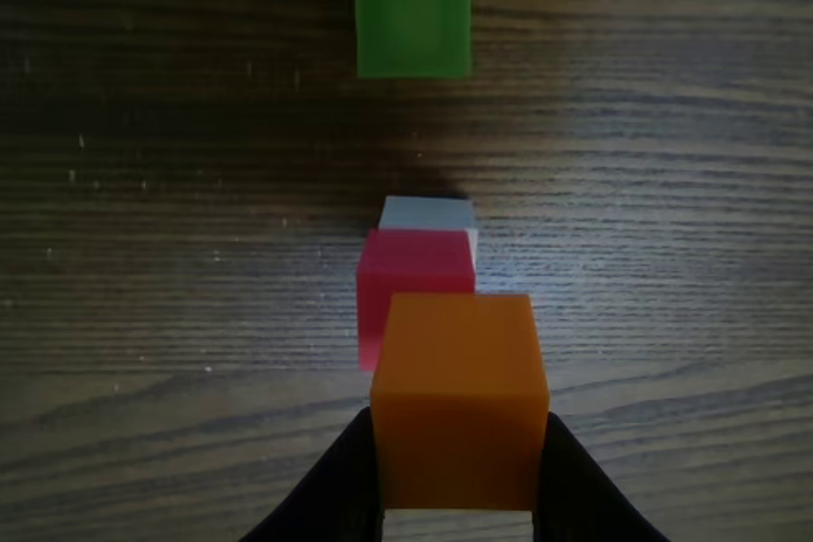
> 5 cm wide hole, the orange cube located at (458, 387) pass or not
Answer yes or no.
yes
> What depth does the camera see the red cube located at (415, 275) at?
The red cube located at (415, 275) has a depth from the camera of 11 cm.
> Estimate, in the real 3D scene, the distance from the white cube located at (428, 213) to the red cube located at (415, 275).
The Euclidean distance from the white cube located at (428, 213) to the red cube located at (415, 275) measures 4 cm.
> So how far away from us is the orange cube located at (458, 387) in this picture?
From the lens, the orange cube located at (458, 387) is about 8 cm away.
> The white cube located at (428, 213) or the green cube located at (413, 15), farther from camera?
Of the two, the white cube located at (428, 213) and the green cube located at (413, 15), the farther is the white cube.
